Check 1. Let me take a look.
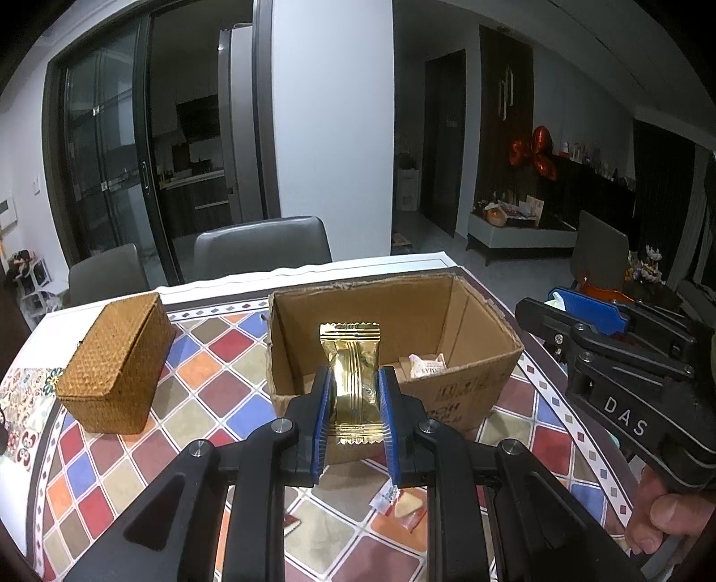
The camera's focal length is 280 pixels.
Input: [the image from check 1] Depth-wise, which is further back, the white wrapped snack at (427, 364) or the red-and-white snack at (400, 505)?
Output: The more distant is the white wrapped snack.
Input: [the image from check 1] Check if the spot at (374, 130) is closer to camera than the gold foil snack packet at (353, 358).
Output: No.
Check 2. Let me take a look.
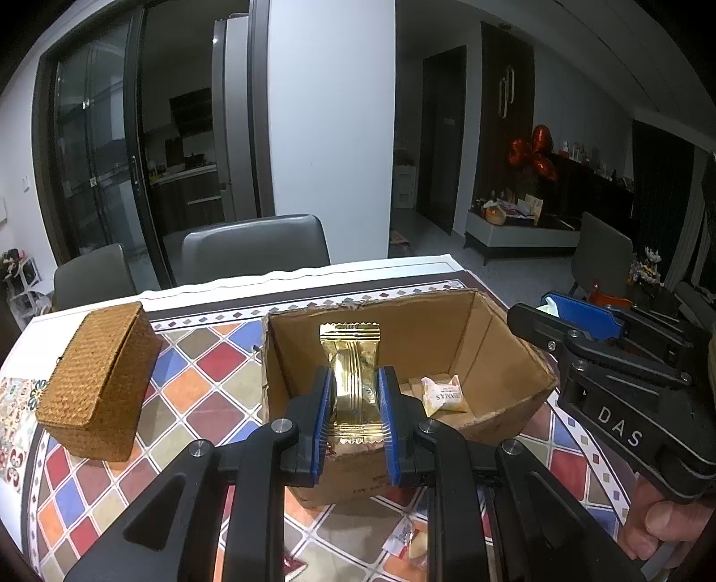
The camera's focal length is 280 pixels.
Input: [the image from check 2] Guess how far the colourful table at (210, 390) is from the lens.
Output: It's 34.4 cm away.
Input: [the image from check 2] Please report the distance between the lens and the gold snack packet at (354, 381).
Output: Somewhere near 11.8 cm.
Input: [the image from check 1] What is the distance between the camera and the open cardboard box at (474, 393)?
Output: About 23.6 cm from the camera.
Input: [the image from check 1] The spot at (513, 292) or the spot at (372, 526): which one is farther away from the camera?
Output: The spot at (513, 292) is farther.
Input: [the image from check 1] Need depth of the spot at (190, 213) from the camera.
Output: I'd estimate 280.5 cm.
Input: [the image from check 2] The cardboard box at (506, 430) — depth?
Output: 19.4 cm.
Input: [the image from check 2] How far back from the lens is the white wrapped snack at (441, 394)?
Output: I'd estimate 29.8 cm.
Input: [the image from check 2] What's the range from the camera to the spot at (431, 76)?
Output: It's roughly 229.4 cm from the lens.
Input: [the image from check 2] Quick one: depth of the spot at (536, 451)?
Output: It's about 25.9 cm away.
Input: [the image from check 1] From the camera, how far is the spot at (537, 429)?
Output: The spot at (537, 429) sits about 29.0 cm away.
